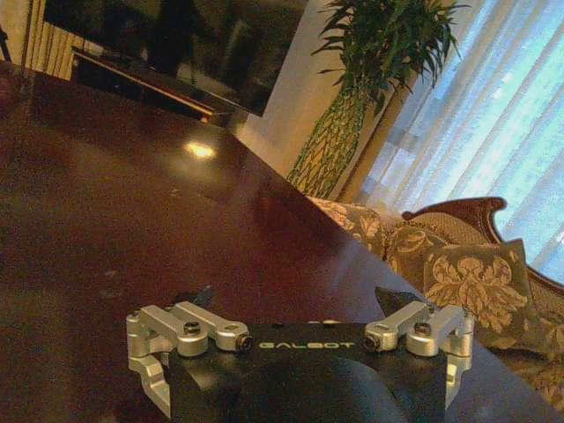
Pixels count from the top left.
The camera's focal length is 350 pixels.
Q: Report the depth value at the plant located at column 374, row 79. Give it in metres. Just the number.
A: 1.856
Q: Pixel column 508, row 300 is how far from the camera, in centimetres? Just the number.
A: 105.9
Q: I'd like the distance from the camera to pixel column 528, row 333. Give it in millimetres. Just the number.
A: 1016
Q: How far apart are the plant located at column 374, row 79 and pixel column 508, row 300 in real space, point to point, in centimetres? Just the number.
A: 129.1
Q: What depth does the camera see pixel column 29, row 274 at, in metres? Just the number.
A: 0.191
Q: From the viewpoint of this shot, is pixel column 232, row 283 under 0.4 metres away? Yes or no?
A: yes
